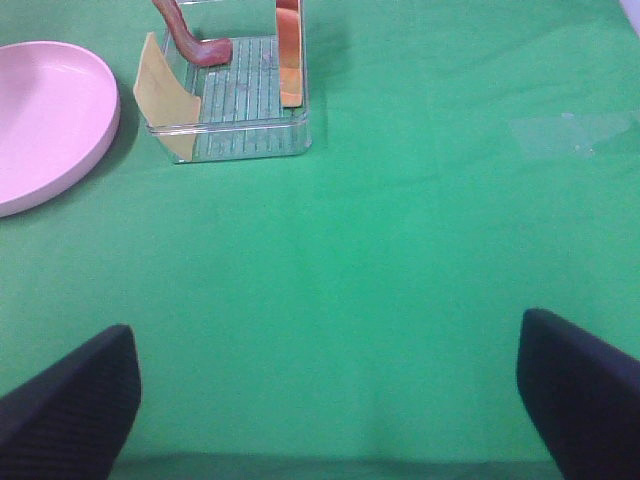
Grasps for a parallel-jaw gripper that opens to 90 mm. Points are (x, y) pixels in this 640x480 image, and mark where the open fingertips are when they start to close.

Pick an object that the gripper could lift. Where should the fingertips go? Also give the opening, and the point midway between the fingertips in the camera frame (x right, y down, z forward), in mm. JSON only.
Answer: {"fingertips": [[134, 123], [206, 112]], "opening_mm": 59, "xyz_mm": [-121, -85, 409]}

